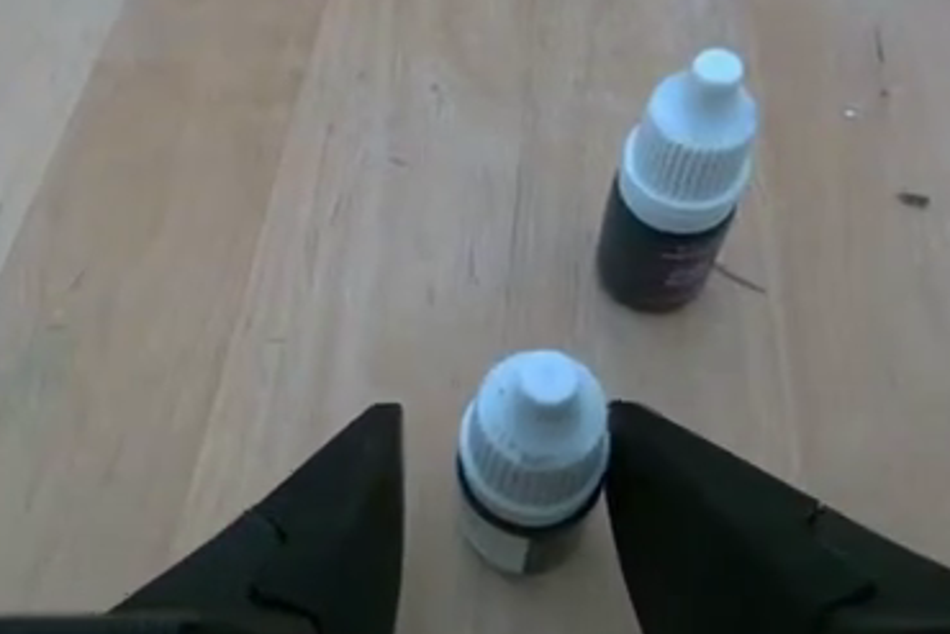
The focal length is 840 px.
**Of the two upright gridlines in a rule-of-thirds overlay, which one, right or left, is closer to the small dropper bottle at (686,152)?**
Right.

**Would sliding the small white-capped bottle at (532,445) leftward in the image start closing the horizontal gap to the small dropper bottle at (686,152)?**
No.

